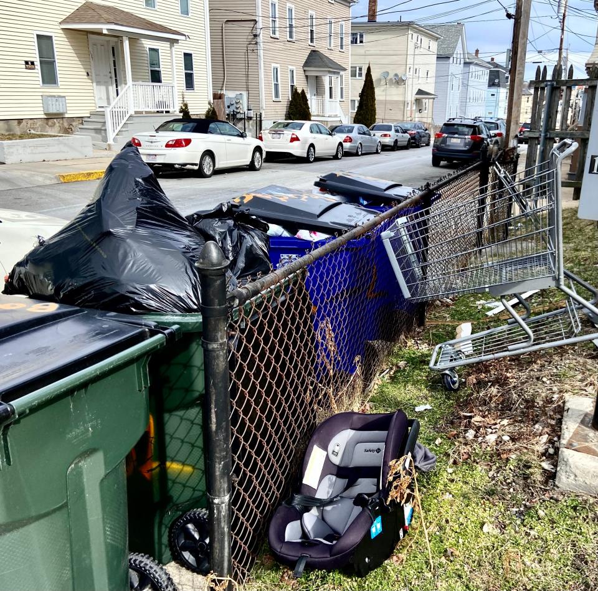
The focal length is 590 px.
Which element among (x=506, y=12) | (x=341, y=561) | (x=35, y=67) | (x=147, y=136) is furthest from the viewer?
(x=506, y=12)

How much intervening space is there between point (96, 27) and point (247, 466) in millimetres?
19615

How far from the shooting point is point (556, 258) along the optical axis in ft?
9.95

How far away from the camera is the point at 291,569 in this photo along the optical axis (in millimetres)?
2287

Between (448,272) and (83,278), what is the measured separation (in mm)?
2243

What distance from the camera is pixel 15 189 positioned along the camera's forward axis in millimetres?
12547

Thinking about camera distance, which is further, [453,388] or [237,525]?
[453,388]

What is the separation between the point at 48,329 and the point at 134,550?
1.10 meters

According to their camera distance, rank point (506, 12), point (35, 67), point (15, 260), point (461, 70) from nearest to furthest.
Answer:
point (15, 260), point (35, 67), point (506, 12), point (461, 70)

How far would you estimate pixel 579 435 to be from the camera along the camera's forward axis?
2.92 meters

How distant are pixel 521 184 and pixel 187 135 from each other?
503 inches

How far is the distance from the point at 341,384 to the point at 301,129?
62.5 ft

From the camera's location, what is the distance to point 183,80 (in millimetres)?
24375

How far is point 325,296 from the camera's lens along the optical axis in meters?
3.41

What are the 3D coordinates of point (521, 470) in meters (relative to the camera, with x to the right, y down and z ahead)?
(1.08, 0.85, 2.90)

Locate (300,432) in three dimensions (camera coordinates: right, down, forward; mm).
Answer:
(8, 670, 2900)

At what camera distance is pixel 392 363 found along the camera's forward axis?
435cm

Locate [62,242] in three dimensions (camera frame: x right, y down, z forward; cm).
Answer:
(-94, -21, 237)

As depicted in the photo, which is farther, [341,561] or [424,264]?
[424,264]

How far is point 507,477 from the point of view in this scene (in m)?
2.87

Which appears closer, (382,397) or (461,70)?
(382,397)

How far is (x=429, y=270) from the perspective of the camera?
373 centimetres

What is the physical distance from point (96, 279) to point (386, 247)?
5.99 ft
